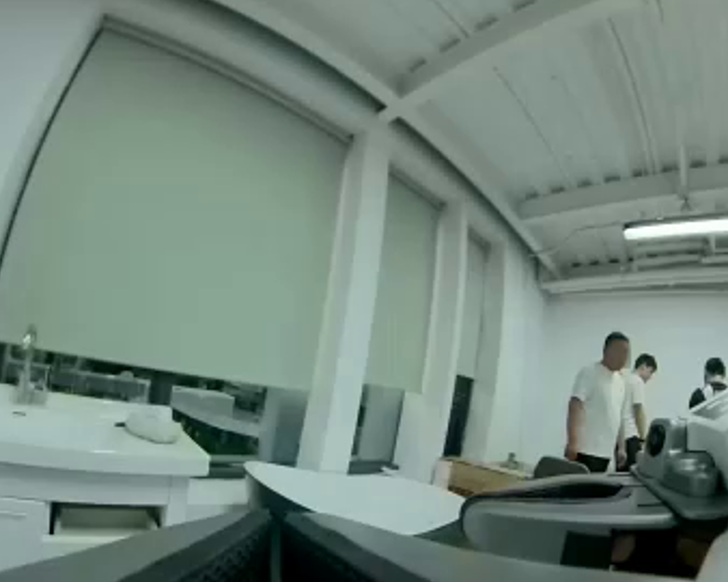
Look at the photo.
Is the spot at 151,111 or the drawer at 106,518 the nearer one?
It looks like the drawer at 106,518 is nearer.

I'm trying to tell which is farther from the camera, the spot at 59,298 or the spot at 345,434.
the spot at 345,434

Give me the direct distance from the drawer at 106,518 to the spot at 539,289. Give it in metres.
About 4.64 metres apart.

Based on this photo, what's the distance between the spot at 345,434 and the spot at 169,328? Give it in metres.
Somewhere around 1.06 metres.

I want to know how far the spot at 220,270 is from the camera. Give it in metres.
1.41 metres.

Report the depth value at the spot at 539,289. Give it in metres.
It's roughly 4.13 metres from the lens.

